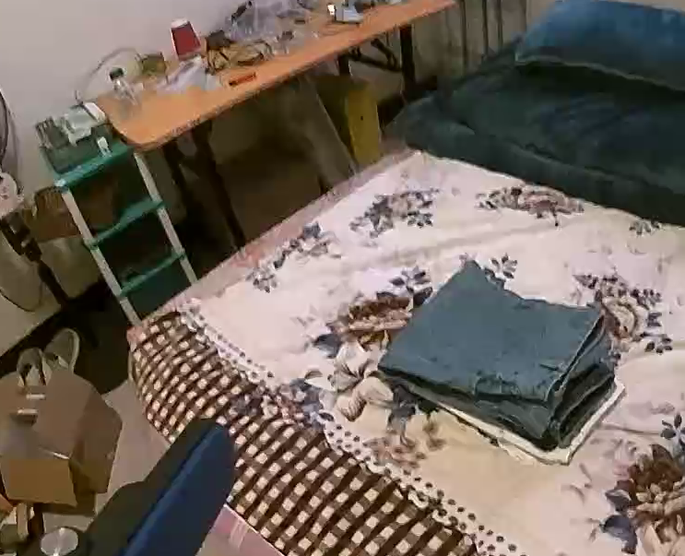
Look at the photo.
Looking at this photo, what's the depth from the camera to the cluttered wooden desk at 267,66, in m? It's 1.436 m away.
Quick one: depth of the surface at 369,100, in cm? 196.0 cm.
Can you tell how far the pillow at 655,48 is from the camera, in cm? Maybe 104.1 cm.
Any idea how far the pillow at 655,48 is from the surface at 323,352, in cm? Looks like 95.4 cm.
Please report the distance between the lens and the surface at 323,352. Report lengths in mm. 929 mm, roughly.
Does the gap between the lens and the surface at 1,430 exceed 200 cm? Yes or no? No.
